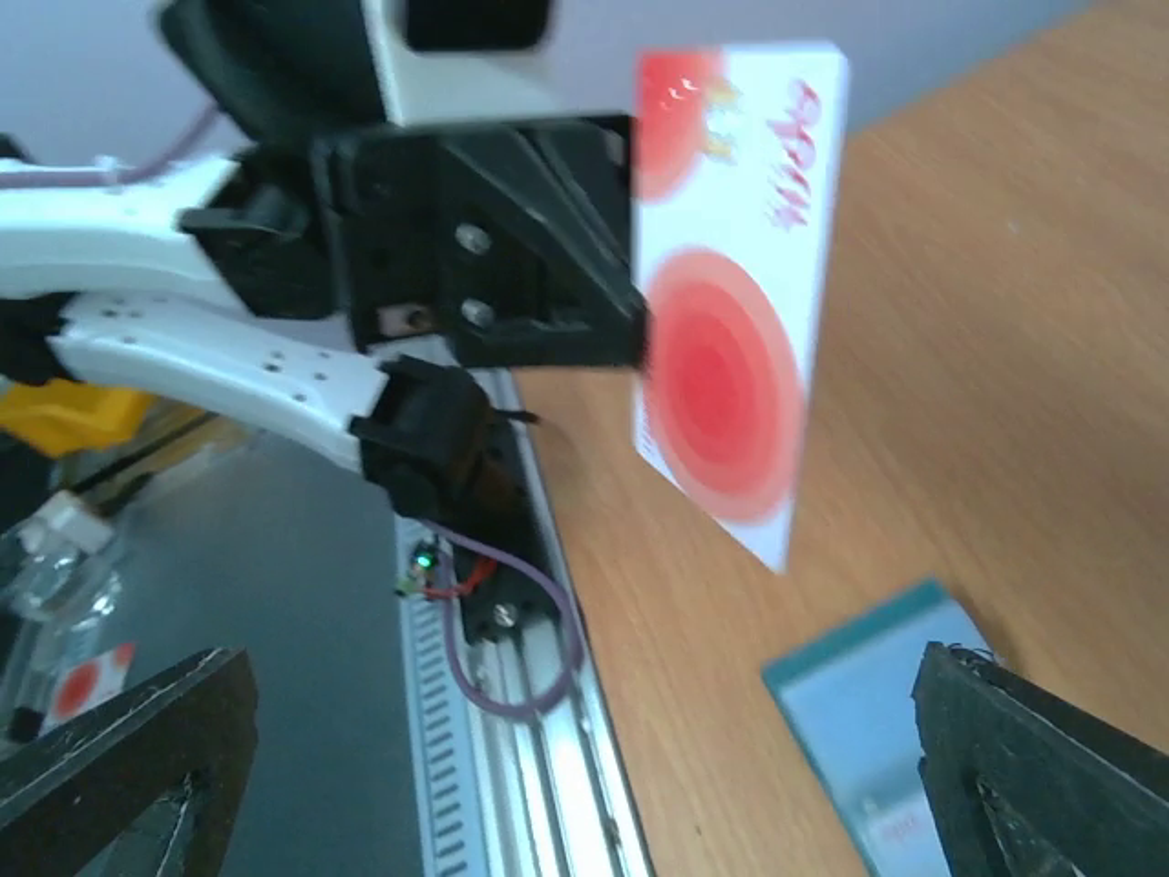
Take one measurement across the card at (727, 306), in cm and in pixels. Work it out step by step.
Actual size ≈ 8.1 cm
Edge pixels: (712, 516), (746, 46)
Size in pixels = sqrt((746 - 712)^2 + (516 - 46)^2) = 471 px
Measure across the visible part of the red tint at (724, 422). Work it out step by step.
Actual size ≈ 4.9 cm
Edge pixels: (724, 256), (724, 517)
Size in pixels = 517 - 256 = 261 px
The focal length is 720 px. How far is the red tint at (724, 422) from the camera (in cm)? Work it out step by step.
Distance from the camera = focal length * actual size / size in pixels = 720 * 4.9 / 261 = 13.5 cm
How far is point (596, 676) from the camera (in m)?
0.445
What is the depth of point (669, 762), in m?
0.392
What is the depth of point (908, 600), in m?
0.359
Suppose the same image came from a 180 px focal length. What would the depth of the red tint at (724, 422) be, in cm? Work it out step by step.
Distance from the camera = focal length * actual size / size in pixels = 180 * 4.9 / 261 = 3.4 cm
